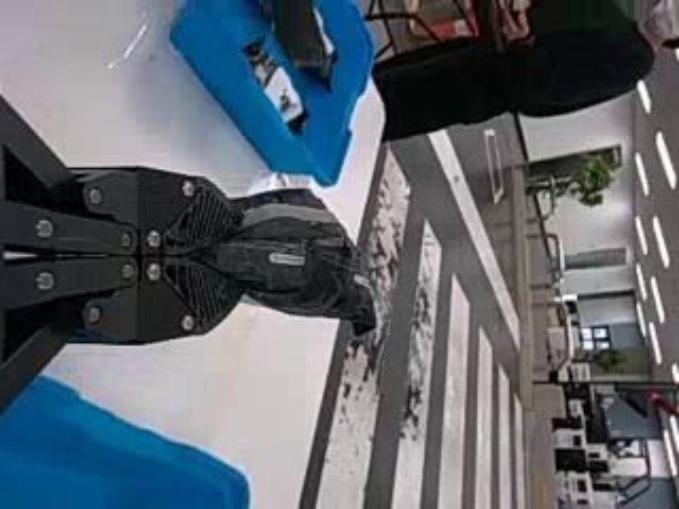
estimated 3D distance, the spot at pixel (399, 312) to the spot at pixel (32, 467)	2.594 metres.
range to the spot at pixel (399, 312)	2.827 metres.
closer: the spot at pixel (489, 480) or the spot at pixel (32, 467)	The spot at pixel (32, 467).
the spot at pixel (151, 476) distance to camera	0.327 metres.
